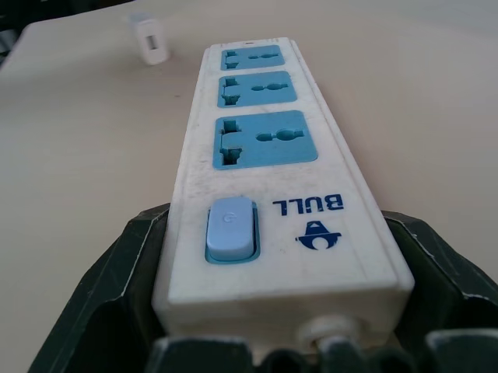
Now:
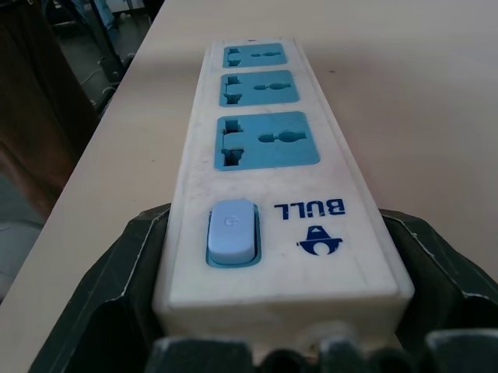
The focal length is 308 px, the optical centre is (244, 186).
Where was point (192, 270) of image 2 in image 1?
moved
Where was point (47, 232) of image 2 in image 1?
out of view
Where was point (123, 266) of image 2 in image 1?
on the gripper
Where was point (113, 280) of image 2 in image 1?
on the gripper
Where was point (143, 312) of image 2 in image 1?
on the gripper
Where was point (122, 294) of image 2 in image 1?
on the gripper
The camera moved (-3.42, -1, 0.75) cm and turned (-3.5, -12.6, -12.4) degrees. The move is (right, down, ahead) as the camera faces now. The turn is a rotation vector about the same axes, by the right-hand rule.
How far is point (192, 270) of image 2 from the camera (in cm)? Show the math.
Same point in image 1: it moved, so can't triangulate
Depth by eye ≈ 6.6 cm
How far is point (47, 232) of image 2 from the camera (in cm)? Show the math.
Same point in image 1: out of view, so can't triangulate
Depth by eye ≈ 13.0 cm
